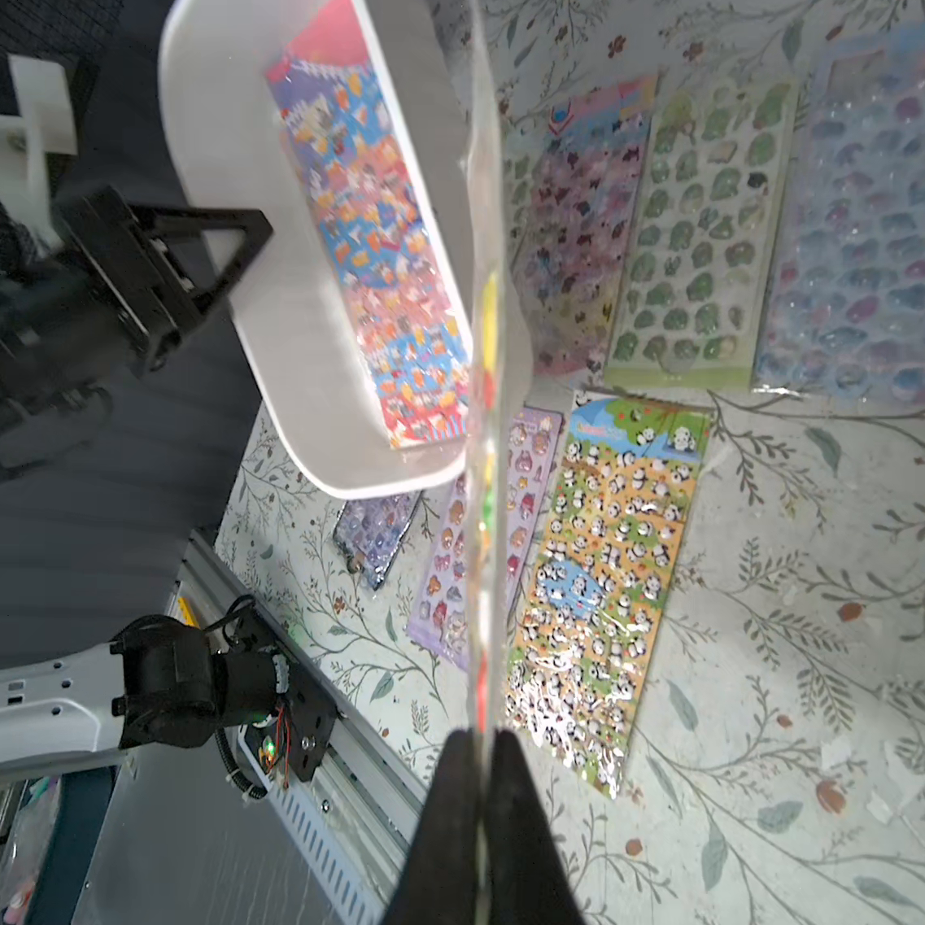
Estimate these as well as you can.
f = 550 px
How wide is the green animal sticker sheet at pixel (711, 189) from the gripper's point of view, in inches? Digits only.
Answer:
3.8
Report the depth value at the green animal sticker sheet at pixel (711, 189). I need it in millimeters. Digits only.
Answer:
358
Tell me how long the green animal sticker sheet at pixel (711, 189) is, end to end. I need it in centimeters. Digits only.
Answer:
19.6
